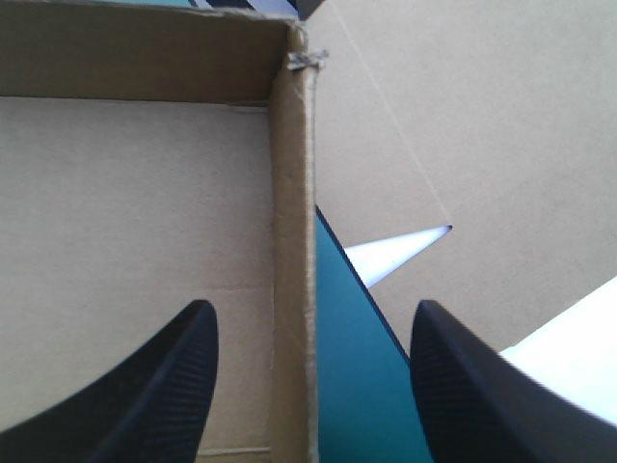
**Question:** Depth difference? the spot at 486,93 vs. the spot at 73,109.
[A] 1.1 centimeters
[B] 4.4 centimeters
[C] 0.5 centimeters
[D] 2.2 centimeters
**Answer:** B

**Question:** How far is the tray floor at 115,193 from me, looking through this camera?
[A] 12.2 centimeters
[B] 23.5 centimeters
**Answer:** B

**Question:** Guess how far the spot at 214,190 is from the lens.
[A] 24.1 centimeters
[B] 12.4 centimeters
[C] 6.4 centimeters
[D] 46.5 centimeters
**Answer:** A

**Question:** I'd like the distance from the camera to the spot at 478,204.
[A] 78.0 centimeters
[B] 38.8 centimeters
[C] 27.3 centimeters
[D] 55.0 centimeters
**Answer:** C

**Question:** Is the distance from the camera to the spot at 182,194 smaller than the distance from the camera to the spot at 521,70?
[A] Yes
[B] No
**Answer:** A

